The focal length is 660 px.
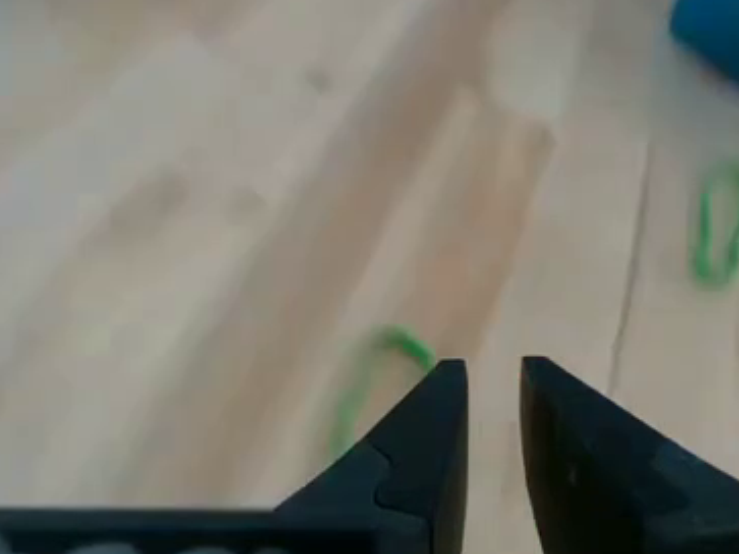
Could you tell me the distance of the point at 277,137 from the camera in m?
0.262

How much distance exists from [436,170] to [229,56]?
0.342 ft

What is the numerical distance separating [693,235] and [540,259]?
0.073 metres

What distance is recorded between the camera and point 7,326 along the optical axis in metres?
0.200

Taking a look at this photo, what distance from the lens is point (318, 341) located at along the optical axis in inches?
8.21

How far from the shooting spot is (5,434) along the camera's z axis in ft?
0.595

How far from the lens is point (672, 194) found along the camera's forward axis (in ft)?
0.891

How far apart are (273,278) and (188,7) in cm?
15.7

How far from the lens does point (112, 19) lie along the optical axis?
0.962 feet

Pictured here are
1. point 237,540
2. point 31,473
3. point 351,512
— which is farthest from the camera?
point 31,473

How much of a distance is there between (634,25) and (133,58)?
260 mm

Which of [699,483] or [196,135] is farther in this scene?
[196,135]

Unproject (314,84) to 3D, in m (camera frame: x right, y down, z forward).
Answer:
(-0.023, -0.082, 0.284)

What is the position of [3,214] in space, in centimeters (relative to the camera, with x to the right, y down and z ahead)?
(-11.6, -2.0, 22.3)

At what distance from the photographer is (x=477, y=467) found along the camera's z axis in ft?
0.619

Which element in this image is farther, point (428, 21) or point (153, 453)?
point (428, 21)

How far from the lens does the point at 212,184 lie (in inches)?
9.55

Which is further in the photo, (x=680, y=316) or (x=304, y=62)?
(x=304, y=62)

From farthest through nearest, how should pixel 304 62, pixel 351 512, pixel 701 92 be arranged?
1. pixel 701 92
2. pixel 304 62
3. pixel 351 512

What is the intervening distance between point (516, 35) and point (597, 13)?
6.3 centimetres

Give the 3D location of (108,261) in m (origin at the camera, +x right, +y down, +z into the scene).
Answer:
(-0.081, -0.005, 0.218)

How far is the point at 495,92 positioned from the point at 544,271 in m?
0.104

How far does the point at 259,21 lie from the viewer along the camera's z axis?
1.005ft
